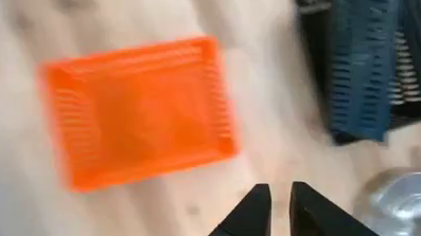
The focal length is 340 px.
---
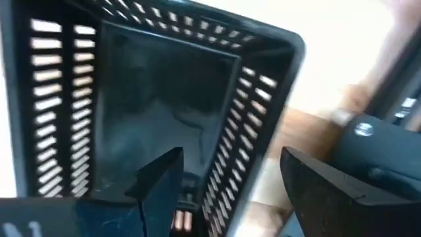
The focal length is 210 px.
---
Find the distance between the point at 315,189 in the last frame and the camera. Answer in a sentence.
The point at 315,189 in the last frame lies at roughly 7.5 cm from the camera.

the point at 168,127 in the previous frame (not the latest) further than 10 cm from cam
Yes

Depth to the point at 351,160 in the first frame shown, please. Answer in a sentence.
The depth of the point at 351,160 in the first frame shown is 37.8 cm.

